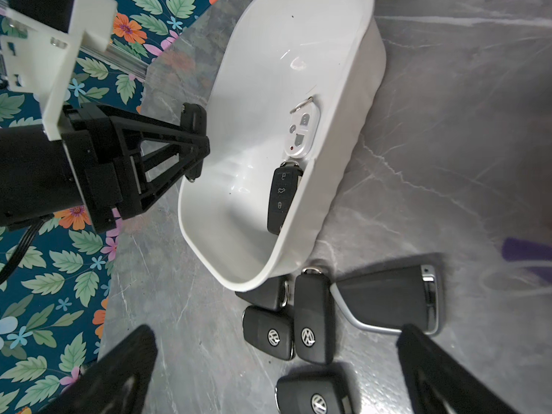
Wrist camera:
### fingertips—the black car key located at (266, 326) distance (mm)?
roughly 146 millimetres

### What is the projected distance from the fingertips to the grey-edged key located at (269, 295) along the approach direction (mm)?
roughly 108 millimetres

